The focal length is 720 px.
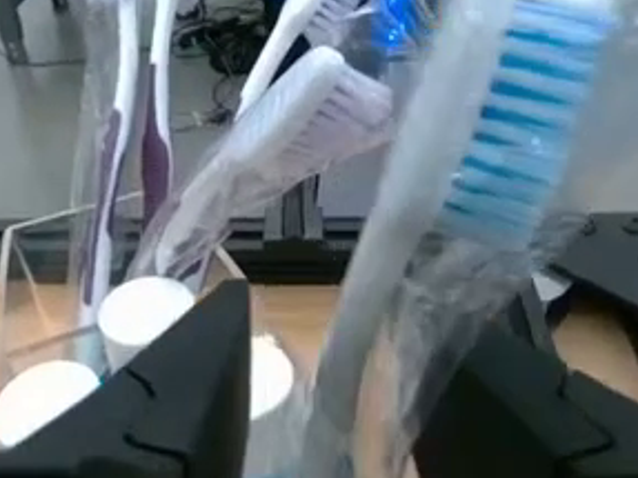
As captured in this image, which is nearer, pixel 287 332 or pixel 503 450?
pixel 503 450

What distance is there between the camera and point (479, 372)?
2.99 inches

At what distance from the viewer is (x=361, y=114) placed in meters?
0.133

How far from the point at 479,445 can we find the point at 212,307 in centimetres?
3.6

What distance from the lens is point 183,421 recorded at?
0.064 meters

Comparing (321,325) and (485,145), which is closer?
(485,145)

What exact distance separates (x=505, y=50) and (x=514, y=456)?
0.126 feet

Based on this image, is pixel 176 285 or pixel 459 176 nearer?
pixel 459 176

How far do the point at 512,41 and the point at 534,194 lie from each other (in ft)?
0.052

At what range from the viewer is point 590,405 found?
0.069m

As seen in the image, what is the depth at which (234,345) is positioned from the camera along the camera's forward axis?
8.2 centimetres

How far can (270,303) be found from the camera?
29.3cm

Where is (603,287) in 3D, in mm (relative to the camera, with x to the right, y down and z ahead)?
(105, 18, 280)

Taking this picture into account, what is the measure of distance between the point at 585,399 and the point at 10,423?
10.3 cm

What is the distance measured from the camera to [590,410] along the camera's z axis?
0.222ft

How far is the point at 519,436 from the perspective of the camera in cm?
6.7

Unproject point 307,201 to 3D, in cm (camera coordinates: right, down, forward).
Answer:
(-0.5, -1.7, 30.7)

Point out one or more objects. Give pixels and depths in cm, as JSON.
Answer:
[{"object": "wrapped blue-bristled toothbrush", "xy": [492, 114], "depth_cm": 7.3}]
